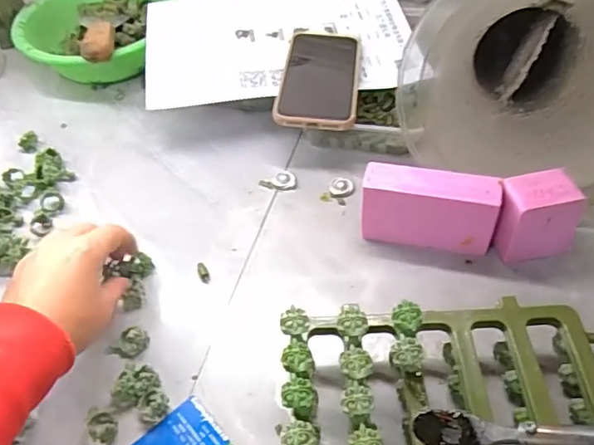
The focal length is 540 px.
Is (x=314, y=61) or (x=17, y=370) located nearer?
(x=17, y=370)

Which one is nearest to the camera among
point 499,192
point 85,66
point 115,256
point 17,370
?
point 17,370

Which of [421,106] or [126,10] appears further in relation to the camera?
[126,10]

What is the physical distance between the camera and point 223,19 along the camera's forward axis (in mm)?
640

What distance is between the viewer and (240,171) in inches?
22.01

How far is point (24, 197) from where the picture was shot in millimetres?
545

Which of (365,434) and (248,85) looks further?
(248,85)

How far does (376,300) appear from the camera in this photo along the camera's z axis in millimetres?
452

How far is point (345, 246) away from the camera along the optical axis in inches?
19.28

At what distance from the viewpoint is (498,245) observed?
462 mm

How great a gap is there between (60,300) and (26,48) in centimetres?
40.8

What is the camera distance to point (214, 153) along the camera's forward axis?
581 mm

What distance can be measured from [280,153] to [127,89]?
0.755 ft

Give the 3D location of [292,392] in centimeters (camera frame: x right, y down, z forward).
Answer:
(-0.3, 10.2, 32.5)

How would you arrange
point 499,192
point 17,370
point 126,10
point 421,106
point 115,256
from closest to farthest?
point 17,370, point 499,192, point 115,256, point 421,106, point 126,10

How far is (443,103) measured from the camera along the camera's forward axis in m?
0.540

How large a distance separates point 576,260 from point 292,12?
424 mm

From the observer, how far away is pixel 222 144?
58.9 cm

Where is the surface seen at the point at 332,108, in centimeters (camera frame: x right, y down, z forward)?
(3.5, -11.1, 52.6)

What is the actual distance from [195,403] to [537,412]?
23.4cm

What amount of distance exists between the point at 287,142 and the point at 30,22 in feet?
1.248

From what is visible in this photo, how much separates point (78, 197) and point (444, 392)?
392mm

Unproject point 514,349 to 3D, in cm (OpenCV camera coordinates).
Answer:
(14.9, 8.7, 37.1)
